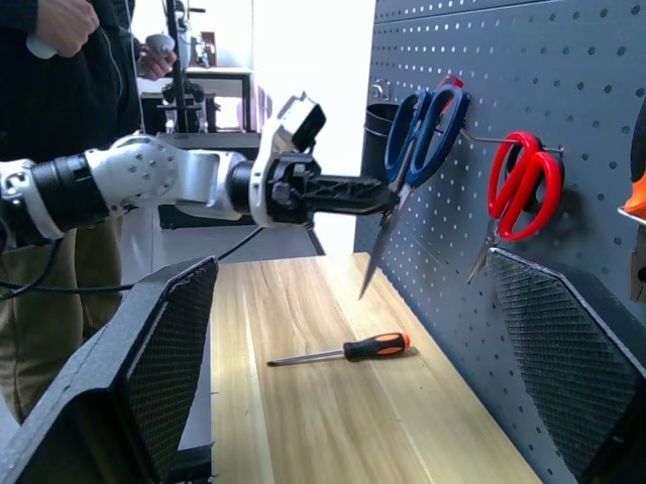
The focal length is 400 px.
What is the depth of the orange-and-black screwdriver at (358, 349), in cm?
49.7
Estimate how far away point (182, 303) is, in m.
0.077
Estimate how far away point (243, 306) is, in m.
0.604
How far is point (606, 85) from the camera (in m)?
0.272
